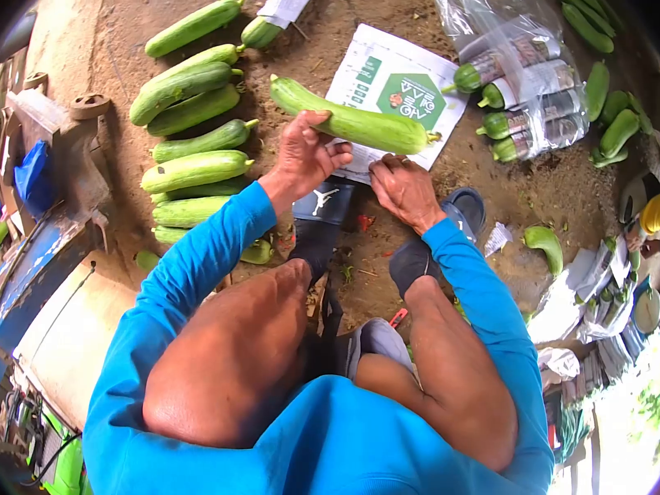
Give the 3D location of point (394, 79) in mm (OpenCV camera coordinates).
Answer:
(113, -295, 361)

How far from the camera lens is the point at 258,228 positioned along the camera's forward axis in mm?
338

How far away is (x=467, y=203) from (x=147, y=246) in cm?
91.8

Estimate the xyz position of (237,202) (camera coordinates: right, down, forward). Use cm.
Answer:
(-12.1, -5.9, 31.4)

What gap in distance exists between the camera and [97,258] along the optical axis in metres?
0.758

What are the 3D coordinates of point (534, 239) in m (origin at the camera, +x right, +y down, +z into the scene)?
(0.468, -0.025, 0.439)

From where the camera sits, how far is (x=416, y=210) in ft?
1.261

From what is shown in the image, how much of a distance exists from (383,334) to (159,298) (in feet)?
1.368

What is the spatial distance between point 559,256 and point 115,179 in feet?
4.180

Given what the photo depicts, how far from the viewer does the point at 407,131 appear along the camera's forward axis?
0.300 m

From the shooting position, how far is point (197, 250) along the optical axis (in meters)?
0.284

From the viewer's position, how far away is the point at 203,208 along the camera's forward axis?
0.445 meters

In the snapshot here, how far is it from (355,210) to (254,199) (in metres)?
0.269

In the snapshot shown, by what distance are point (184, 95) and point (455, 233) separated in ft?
1.672

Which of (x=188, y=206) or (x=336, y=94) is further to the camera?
(x=188, y=206)

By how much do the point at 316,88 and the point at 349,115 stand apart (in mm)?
146

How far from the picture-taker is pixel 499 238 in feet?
1.649

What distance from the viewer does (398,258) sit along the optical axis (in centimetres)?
53.4

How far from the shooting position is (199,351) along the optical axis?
14.7 cm
